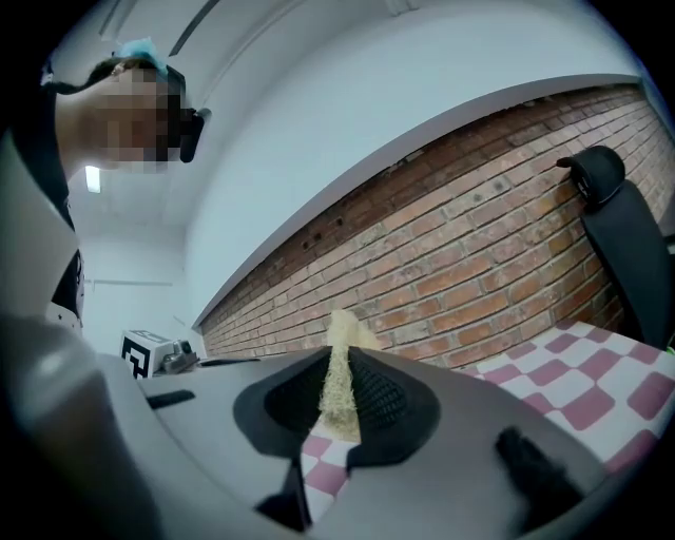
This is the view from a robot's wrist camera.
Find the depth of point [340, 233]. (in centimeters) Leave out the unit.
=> 61.6
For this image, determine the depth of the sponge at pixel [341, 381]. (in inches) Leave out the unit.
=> 3.7
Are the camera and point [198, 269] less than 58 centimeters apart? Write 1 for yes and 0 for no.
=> 0
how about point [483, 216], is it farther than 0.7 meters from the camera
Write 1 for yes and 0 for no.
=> 0
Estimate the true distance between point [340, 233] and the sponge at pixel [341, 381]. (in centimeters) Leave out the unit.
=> 57.0
